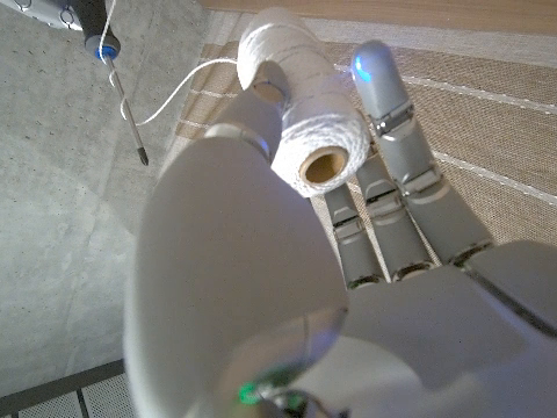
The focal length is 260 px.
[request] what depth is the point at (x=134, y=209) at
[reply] approximately 1032 millimeters
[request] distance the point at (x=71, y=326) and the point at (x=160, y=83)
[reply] approximately 949 millimeters
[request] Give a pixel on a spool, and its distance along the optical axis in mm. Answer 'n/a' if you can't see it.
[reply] (x=305, y=110), 118 millimeters
